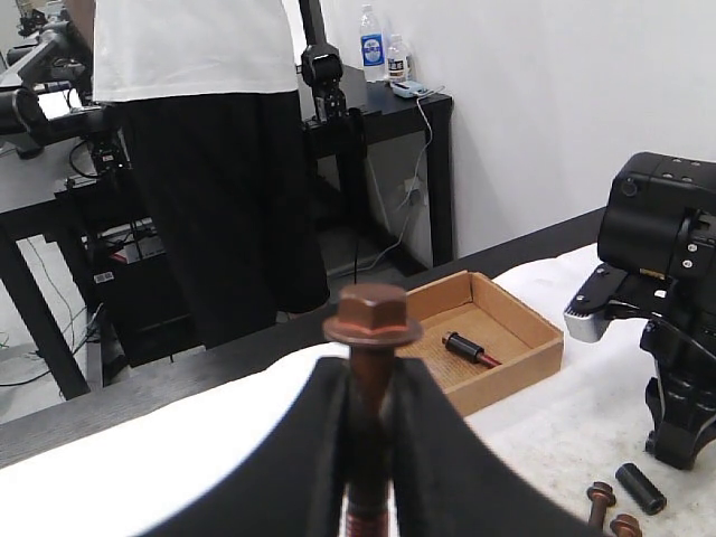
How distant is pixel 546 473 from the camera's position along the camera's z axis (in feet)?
1.450

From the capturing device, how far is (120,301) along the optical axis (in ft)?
5.642

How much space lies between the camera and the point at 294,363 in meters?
0.599

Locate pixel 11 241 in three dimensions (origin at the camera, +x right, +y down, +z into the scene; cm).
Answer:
(-76.0, -0.8, 122.1)

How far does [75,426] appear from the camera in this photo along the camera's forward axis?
1.851ft

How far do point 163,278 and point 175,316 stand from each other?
5.69 inches

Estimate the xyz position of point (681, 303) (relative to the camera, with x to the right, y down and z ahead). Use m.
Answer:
(0.210, 0.039, 0.363)

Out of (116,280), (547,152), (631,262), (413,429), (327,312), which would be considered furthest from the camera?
(116,280)

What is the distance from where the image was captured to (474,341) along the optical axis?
59.2 cm

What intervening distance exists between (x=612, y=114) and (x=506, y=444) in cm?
74.7

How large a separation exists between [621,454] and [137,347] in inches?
65.16

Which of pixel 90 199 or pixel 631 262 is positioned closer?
pixel 631 262

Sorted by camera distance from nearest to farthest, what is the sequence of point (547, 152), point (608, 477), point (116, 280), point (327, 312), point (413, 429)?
point (413, 429), point (608, 477), point (327, 312), point (547, 152), point (116, 280)

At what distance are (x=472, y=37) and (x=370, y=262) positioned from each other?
1.043 meters

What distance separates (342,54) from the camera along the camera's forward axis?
213.3 cm

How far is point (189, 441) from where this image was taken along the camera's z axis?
523 mm

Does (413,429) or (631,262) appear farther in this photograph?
(631,262)

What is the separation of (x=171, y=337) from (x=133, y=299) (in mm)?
184

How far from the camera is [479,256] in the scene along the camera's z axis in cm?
74.7

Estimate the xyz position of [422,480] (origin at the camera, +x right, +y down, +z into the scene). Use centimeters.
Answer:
(0.9, 3.2, 7.5)

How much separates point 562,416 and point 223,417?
31.7 cm

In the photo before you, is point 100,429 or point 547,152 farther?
point 547,152

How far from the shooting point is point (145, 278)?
170.3 cm
